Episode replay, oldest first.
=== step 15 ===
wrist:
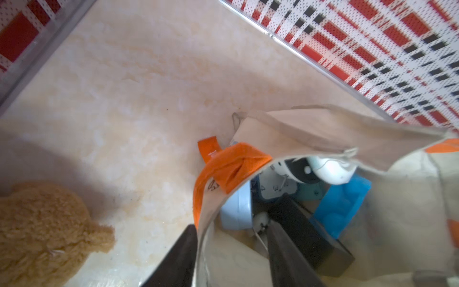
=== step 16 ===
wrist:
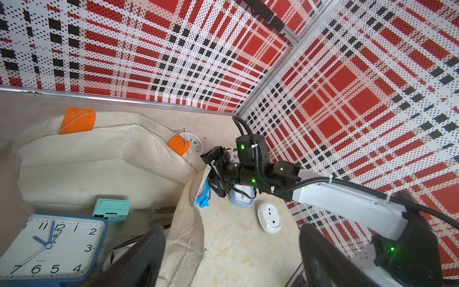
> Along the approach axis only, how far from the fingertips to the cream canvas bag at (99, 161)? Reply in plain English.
To be level with the cream canvas bag at (99, 161), the gripper must still advance 0.207 metres.
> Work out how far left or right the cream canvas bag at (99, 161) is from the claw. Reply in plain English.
Lining my fingers up with the cream canvas bag at (99, 161) takes a sideways move of 0.263 metres to the left.
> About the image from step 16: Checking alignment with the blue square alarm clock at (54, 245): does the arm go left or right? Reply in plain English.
Horizontally, the blue square alarm clock at (54, 245) is offset from the gripper to the left.
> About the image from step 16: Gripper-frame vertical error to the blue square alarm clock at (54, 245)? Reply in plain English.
The up/down move of the end effector in its own frame that lines it up with the blue square alarm clock at (54, 245) is 0.190 metres down.
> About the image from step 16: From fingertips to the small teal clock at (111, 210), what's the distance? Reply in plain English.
The distance from the fingertips to the small teal clock at (111, 210) is 0.348 metres.
